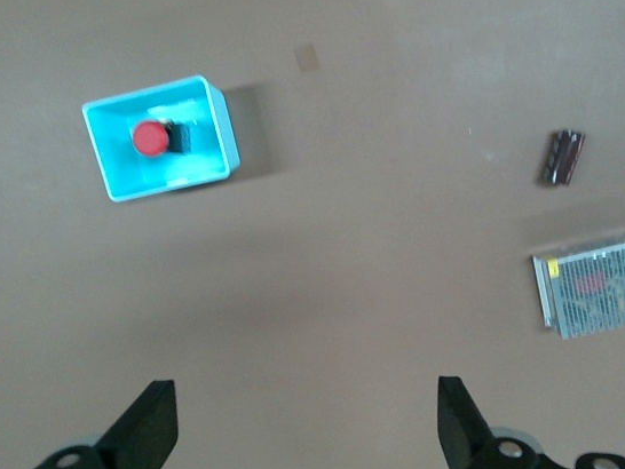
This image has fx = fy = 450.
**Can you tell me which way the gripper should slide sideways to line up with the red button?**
left

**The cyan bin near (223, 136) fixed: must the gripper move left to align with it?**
yep

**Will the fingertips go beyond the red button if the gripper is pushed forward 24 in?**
yep

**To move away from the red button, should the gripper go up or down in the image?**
down

